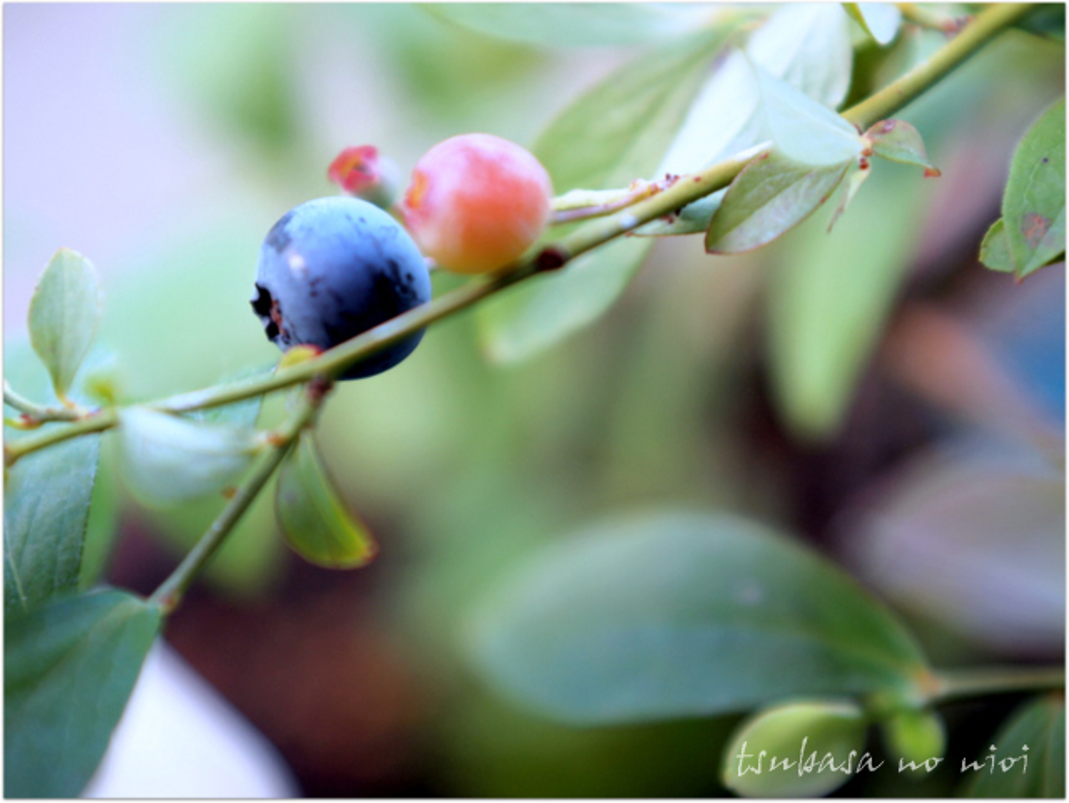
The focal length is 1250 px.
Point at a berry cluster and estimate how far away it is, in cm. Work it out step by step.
Position in the image: (386, 257)
Edge pixels: (259, 314), (540, 164)
Size in the image = √((540 − 259)² + (314 − 164)²) = 319 px
Real size ≈ 2.4 cm
Distance = focal length × real size ÷ size in the image = 1250 × 2.4 ÷ 319 = 9.4 cm
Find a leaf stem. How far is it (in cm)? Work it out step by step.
Position in the image: (241, 498)
Edge pixels: (161, 608), (328, 379)
Size in the image = √((328 − 161)² + (608 − 379)²) = 283 px
Real size ≈ 2.1 cm
Distance = focal length × real size ÷ size in the image = 1250 × 2.1 ÷ 283 = 9.3 cm
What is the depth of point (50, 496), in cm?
10.6
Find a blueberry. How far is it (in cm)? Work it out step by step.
Position in the image: (339, 279)
Edge pixels: (259, 262), (430, 297)
Size in the image = √((430 − 259)² + (297 − 262)²) = 175 px
Real size ≈ 1.3 cm
Distance = focal length × real size ÷ size in the image = 1250 × 1.3 ÷ 175 = 9.3 cm
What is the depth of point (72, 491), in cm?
10.5
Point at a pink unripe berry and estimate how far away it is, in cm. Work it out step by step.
Position in the image: (476, 202)
Edge pixels: (408, 227), (548, 177)
Size in the image = √((548 − 408)² + (227 − 177)²) = 149 px
Real size ≈ 1.1 cm
Distance = focal length × real size ÷ size in the image = 1250 × 1.1 ÷ 149 = 9.2 cm
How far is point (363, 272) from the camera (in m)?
0.093
